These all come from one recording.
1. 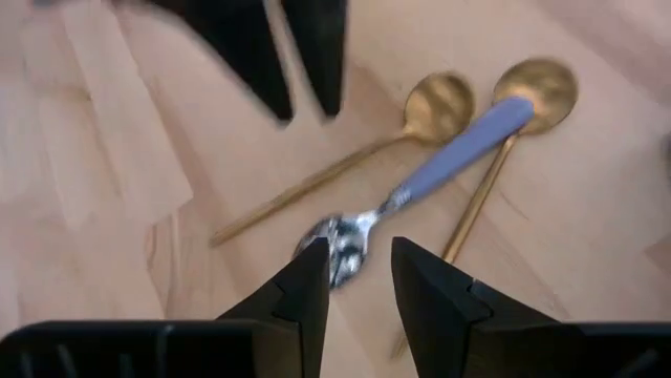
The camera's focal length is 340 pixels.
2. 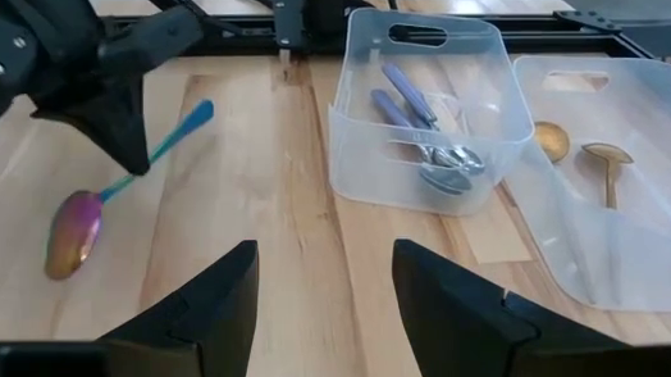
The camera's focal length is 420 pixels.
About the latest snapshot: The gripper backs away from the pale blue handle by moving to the right.
